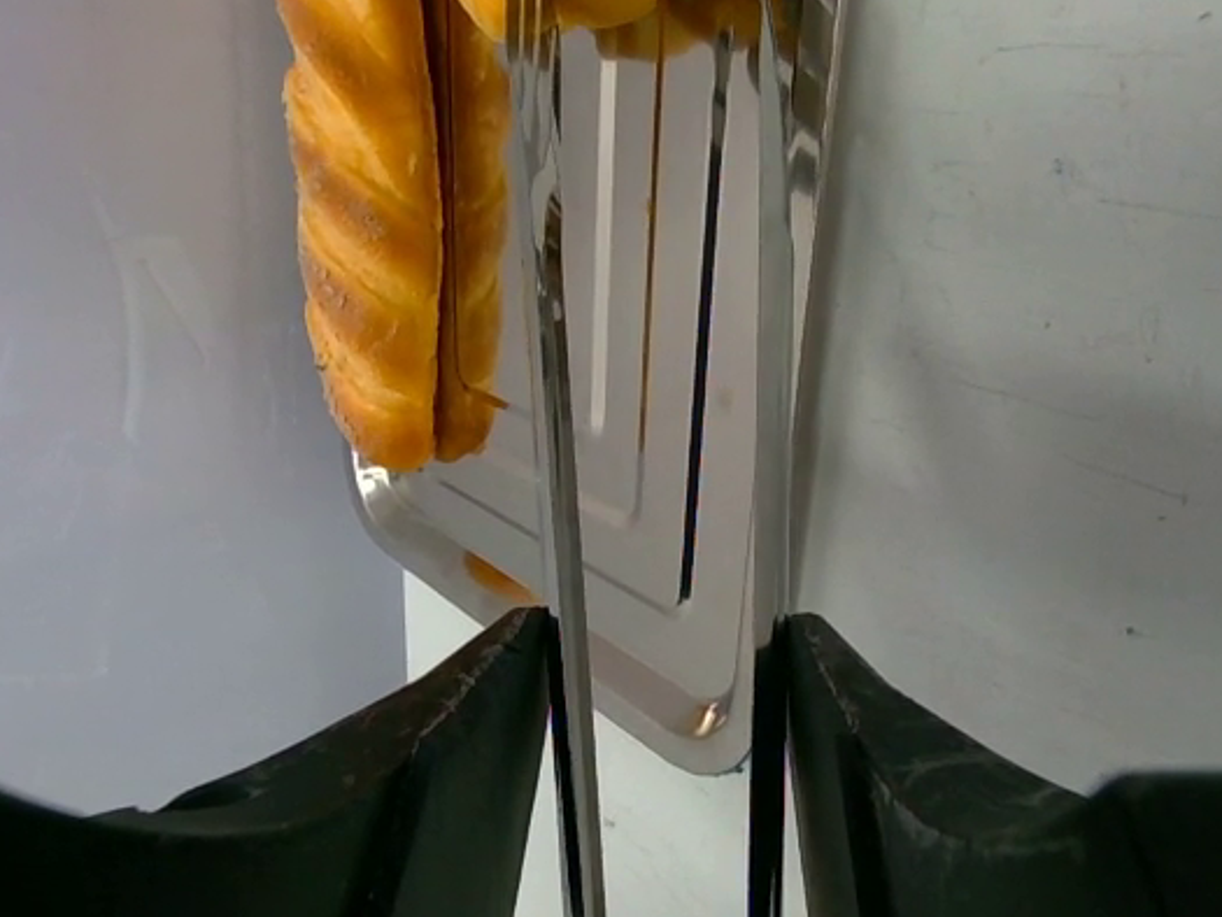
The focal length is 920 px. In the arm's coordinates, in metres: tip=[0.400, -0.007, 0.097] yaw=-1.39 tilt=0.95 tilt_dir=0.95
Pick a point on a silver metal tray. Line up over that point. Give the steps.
Silver metal tray: pixel (657, 136)
Spot straight below the gripper: (937, 533)
Error right in the picture ≈ -0.088 m
Error up in the picture ≈ 0.092 m
Picture right, in the arm's axes = (cos(yaw), sin(yaw)) = (cos(-1.39), sin(-1.39)) = (0.180, -0.984)
Picture up, in the arm's axes = (-sin(yaw), cos(yaw)) = (0.984, 0.180)
Move = error right × picture right + error up × picture up = -0.088 × (0.180, -0.984) + 0.092 × (0.984, 0.180) = (0.075, 0.103) m
Goal = tip + move = (0.400, -0.007) + (0.075, 0.103) = (0.475, 0.096) m
Distance to move = √(0.075² + 0.103²) = 0.127 m
Lined up to begin with (within 0.02 m)? 0.127 ≥ 0.02, so no
